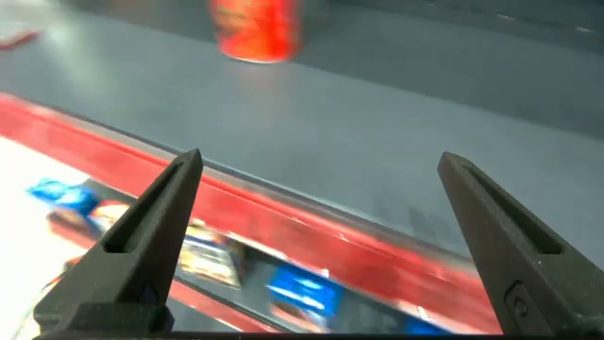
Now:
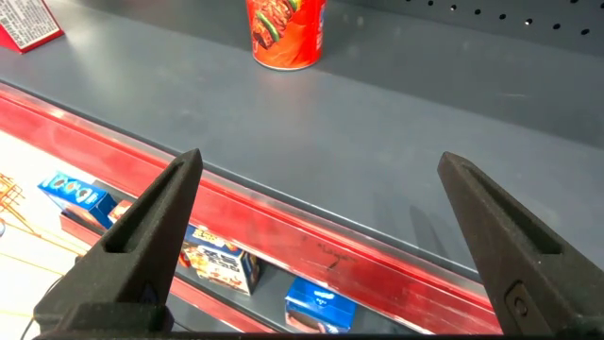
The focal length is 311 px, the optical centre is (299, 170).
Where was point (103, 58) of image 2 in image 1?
[83, 55]
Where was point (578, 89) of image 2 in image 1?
[545, 77]
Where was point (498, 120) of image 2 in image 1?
[469, 107]
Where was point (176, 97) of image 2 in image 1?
[156, 92]
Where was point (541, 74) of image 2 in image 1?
[510, 63]
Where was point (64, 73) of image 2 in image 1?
[43, 70]
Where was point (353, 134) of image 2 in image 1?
[330, 124]
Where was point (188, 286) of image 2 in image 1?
[175, 283]
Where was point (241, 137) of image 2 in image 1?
[220, 129]
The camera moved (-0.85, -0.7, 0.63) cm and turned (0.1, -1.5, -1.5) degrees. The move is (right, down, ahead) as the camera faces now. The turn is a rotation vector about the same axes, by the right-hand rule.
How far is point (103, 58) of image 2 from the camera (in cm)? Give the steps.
Match in image 1: (83, 55)
Lens distortion: small
Without the rotation = (83, 55) rotated by (-0.1, 1.5, 1.5) degrees = (98, 52)
Parallax in y = 52 - 58 = -6 px, too small to triangulate
Estimated depth: about 26.2 cm
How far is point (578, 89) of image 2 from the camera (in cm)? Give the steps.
Match in image 1: (545, 77)
Lens distortion: small
Without the rotation = (545, 77) rotated by (-0.1, 1.5, 1.5) degrees = (561, 82)
Parallax in x = 561 - 578 = -17 px
Pixels from centre = 561 - 299 = 262 px
Depth = (focal length * move right - pixels from centre * move ahead) / parallax = (311 * (-0.85) - 262 * 0.63) / (-17) = (-264.35 - 165.06) / (-17) = -429.41 / (-17) = 25.3 cm
